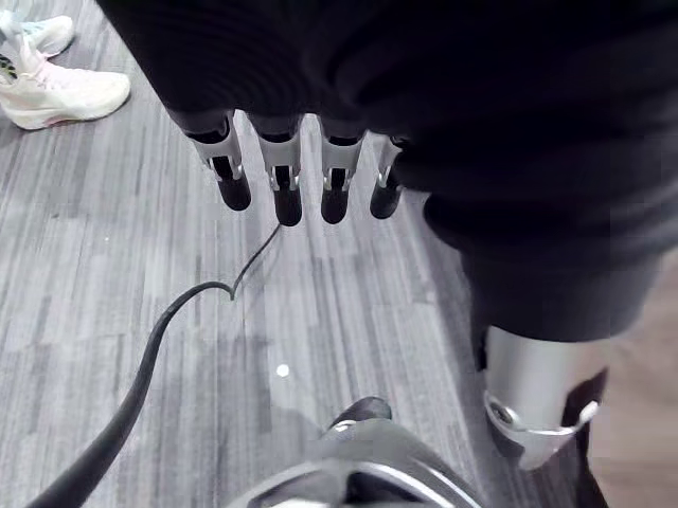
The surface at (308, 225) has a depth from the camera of 0.690 m.
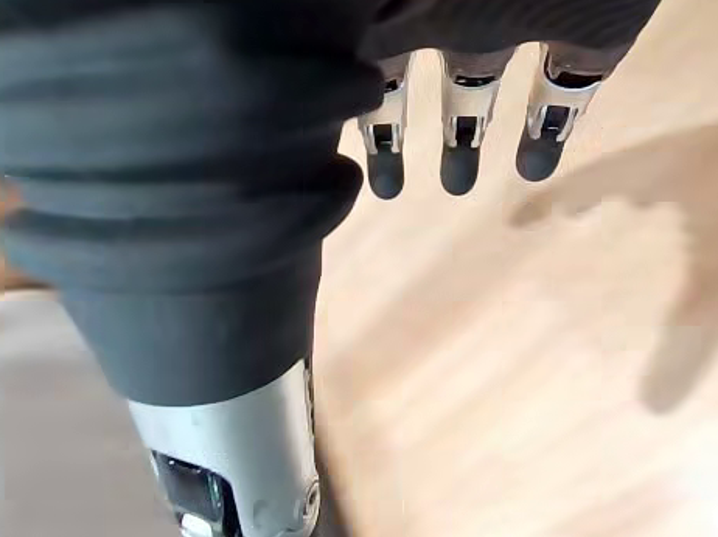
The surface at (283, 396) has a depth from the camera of 0.069 m.
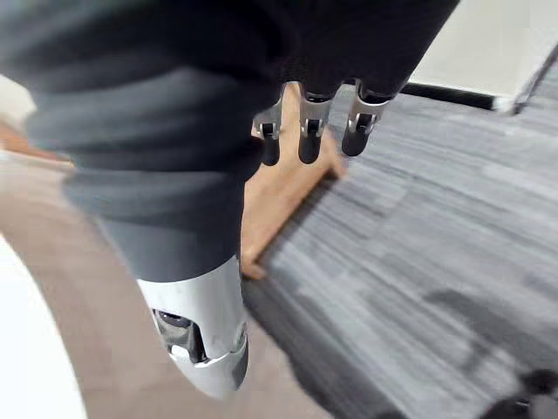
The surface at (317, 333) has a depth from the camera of 0.672 m.
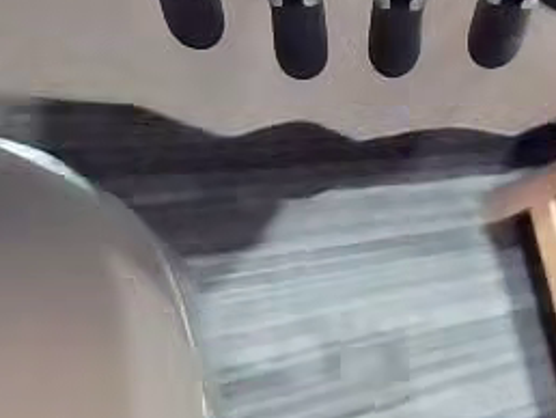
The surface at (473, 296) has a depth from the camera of 0.744 m.
